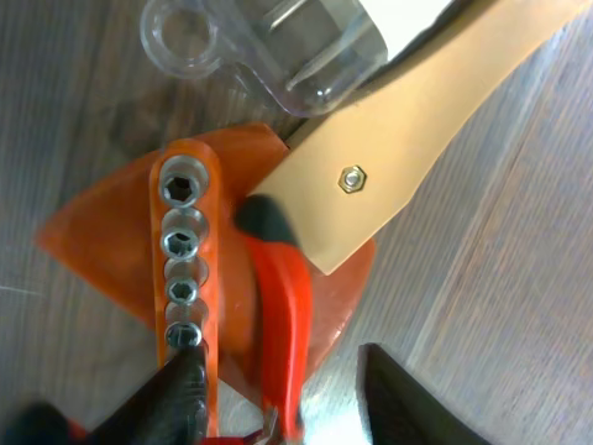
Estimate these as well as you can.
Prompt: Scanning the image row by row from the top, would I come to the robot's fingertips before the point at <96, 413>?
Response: Yes.

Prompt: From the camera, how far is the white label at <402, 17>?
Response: About 9.5 cm from the camera.

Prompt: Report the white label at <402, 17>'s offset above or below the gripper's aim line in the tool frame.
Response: Estimate: 7.4 cm up.

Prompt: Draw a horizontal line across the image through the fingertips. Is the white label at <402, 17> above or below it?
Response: In the image, the white label at <402, 17> is above the fingertips.

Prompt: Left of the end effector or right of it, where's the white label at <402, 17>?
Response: Right, judging by the image.

